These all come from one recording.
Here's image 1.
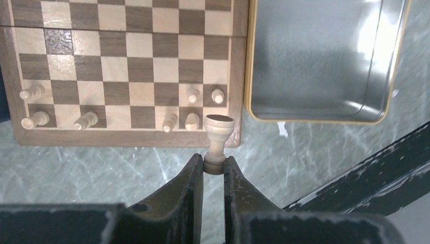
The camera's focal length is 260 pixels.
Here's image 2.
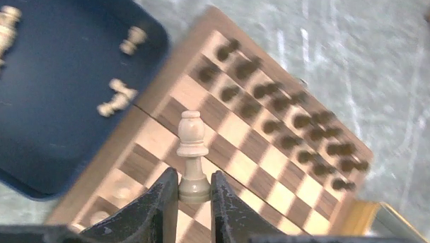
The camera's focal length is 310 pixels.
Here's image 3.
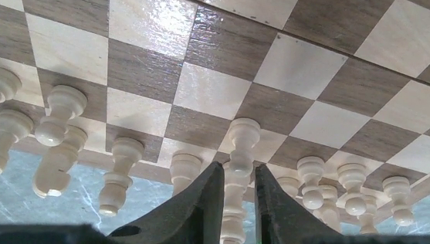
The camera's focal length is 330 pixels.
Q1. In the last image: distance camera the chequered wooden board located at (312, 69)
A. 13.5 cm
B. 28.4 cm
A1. A

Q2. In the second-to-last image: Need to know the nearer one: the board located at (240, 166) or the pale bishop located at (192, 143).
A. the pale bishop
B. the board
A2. A

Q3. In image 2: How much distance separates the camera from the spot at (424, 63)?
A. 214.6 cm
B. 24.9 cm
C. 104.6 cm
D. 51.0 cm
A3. D

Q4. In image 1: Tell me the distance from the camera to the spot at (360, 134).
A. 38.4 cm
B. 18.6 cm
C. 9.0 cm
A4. A

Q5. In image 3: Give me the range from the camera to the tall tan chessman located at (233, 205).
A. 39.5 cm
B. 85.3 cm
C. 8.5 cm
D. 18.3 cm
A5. D

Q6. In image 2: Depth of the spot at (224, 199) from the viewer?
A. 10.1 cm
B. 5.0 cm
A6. A

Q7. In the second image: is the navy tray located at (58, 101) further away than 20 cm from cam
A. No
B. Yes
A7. B

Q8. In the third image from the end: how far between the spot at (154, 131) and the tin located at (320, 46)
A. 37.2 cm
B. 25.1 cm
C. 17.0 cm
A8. B

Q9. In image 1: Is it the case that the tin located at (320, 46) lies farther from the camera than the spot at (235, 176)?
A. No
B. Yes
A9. B

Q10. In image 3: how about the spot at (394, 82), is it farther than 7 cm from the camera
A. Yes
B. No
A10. A

